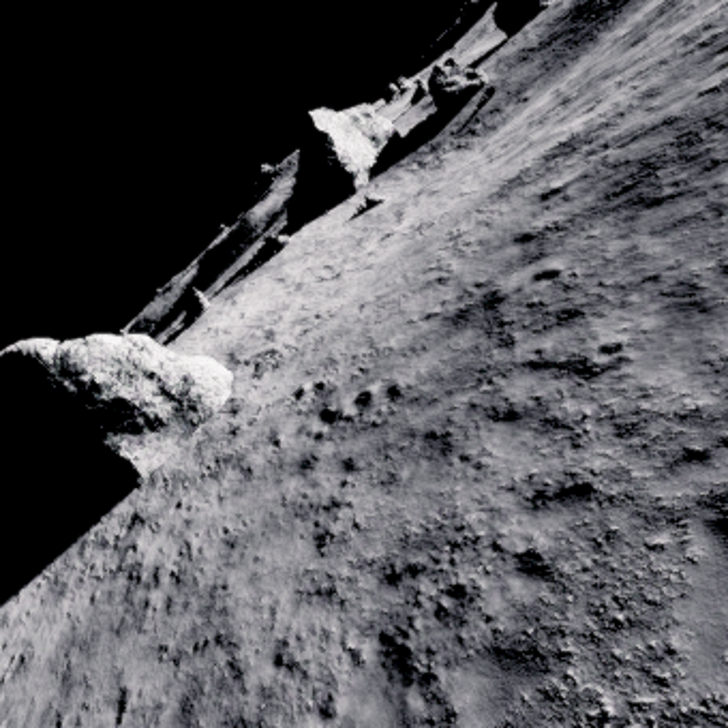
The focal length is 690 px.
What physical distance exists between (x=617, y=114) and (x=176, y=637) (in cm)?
1690

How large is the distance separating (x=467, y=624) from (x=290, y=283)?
32703mm

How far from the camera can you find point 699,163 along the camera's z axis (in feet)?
40.9

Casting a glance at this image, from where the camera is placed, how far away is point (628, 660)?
5.89 meters

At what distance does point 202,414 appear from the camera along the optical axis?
74.5ft

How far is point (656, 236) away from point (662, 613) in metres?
7.19

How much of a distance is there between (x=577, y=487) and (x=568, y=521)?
514 millimetres

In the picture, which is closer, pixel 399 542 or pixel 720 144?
pixel 399 542

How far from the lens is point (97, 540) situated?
1929 centimetres

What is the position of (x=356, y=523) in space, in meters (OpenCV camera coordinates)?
(-0.14, 2.63, 11.04)

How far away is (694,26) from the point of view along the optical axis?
69.0ft

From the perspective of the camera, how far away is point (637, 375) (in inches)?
351

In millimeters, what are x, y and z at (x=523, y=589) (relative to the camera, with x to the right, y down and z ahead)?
(1708, 2461, 7382)

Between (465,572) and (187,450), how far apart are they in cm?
1461

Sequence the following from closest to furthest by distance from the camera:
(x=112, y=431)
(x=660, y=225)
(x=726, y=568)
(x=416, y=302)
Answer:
(x=726, y=568) < (x=660, y=225) < (x=416, y=302) < (x=112, y=431)

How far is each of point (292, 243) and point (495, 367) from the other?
41.9 metres

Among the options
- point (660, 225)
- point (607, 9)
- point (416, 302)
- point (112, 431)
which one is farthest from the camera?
point (607, 9)

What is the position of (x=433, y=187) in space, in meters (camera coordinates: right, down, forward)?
(3.86, -9.94, 40.04)

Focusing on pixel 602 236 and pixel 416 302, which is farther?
pixel 416 302

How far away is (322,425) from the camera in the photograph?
1554 cm

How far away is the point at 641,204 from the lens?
42.1 ft

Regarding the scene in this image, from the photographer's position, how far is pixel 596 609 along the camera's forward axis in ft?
21.4
